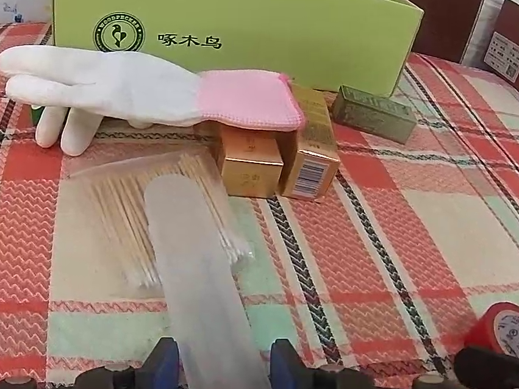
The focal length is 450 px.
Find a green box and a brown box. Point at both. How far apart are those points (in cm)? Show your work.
Green box: at (311, 17), depth: about 30.0 cm
Brown box: at (250, 163), depth: about 22.7 cm
Difference in the image plane: about 13.4 cm
Depth difference = 30.0 - 22.7 = 7.3 cm
Distance = sqrt(difference in the image plane^2 + depth difference^2) = sqrt(13.4^2 + 7.3^2) = 15.3 cm
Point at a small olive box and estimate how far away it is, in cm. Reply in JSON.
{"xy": [372, 114], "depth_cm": 31.2}
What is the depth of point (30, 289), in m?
0.18
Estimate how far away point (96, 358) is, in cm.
16.1
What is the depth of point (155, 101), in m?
0.22
